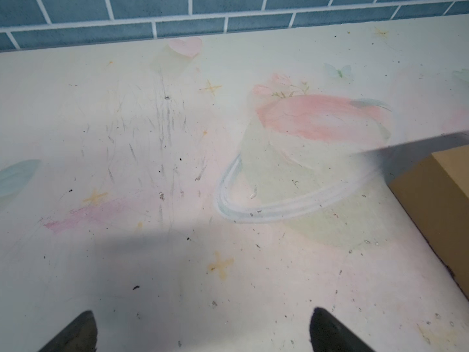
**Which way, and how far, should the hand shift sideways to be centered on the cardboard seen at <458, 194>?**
right by 8 inches

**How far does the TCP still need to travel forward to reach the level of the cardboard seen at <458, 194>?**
approximately 4 inches

